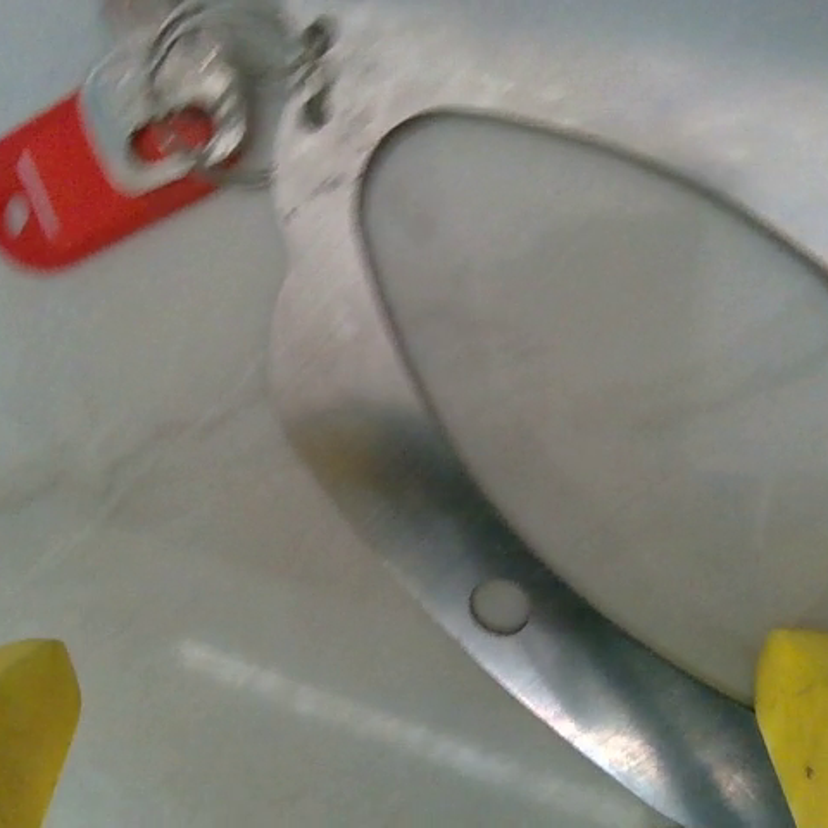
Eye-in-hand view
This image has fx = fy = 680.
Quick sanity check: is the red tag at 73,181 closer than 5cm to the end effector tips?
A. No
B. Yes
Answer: A. No
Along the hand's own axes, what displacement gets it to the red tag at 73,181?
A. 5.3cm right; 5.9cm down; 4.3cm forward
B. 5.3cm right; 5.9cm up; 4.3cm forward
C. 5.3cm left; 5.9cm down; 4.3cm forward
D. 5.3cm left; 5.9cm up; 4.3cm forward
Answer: D. 5.3cm left; 5.9cm up; 4.3cm forward
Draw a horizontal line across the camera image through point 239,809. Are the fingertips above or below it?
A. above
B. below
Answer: A. above
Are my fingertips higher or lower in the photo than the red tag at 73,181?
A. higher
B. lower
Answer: B. lower
